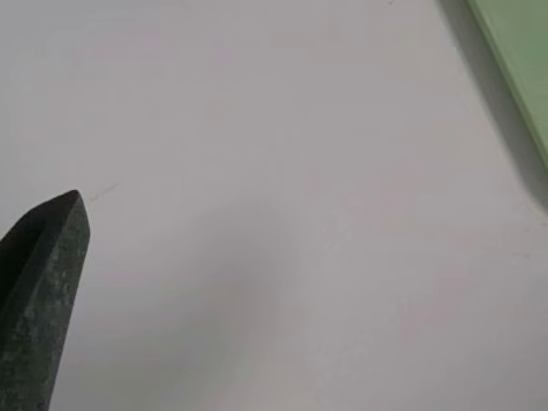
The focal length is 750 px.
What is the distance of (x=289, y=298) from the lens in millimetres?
262

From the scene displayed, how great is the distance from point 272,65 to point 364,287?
88 mm

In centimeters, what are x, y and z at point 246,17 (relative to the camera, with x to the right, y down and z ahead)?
(-1.0, -6.9, 28.1)

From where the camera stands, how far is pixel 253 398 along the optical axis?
0.258 meters

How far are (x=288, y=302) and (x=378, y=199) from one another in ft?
0.159

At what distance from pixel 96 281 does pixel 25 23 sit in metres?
0.102

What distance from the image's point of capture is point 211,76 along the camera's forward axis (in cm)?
27.9

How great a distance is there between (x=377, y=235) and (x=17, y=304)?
7.17 inches

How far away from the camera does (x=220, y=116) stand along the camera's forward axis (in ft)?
0.904

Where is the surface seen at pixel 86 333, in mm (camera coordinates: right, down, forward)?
(-67, 46, 267)

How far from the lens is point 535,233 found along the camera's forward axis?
0.258 metres

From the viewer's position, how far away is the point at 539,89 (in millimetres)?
264

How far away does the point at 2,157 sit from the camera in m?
0.281

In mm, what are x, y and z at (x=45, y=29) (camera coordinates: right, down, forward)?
(-86, -66, 288)

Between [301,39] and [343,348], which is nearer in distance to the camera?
[343,348]

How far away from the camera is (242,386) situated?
259 millimetres

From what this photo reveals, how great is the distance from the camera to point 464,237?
0.260 m

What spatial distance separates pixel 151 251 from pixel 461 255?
110 millimetres

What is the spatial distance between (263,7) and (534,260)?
5.33 inches
